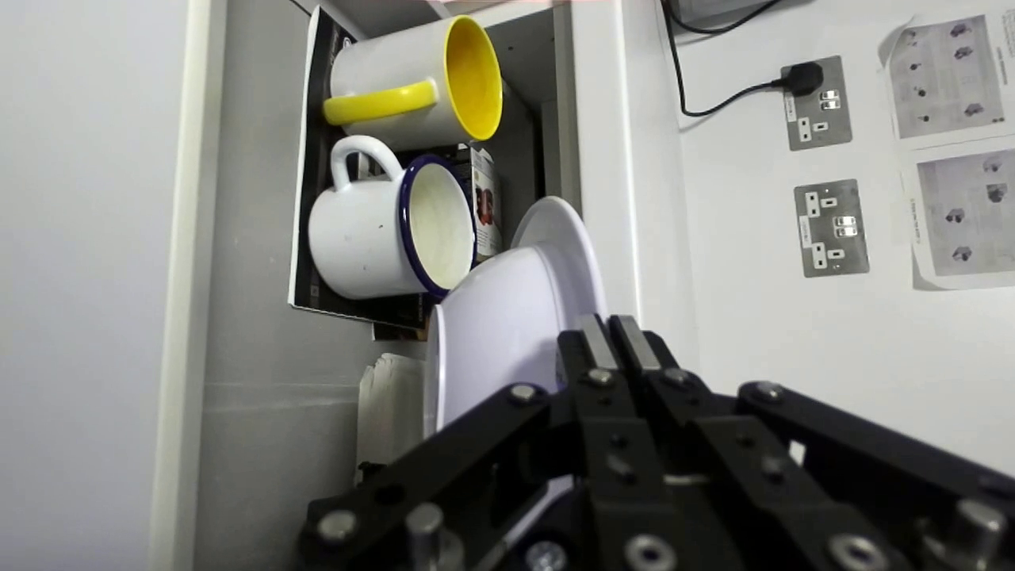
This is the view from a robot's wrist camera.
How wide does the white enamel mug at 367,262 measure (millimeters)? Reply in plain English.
The span of the white enamel mug at 367,262 from edge to edge is 109 millimeters.

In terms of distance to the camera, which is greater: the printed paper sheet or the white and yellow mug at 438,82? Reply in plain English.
Of the pair the printed paper sheet and the white and yellow mug at 438,82, the one farther out is the printed paper sheet.

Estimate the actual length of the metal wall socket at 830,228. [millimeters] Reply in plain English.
The span of the metal wall socket at 830,228 along its longest direction is 143 millimeters.

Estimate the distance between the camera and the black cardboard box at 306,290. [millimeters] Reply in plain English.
From where the picture was taken, the black cardboard box at 306,290 is about 343 millimeters away.

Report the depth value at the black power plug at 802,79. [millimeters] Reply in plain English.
From the lens, the black power plug at 802,79 is about 865 millimeters away.

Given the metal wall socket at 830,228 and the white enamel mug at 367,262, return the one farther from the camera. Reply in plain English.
When the metal wall socket at 830,228 and the white enamel mug at 367,262 are compared by camera distance, the farther is the metal wall socket.

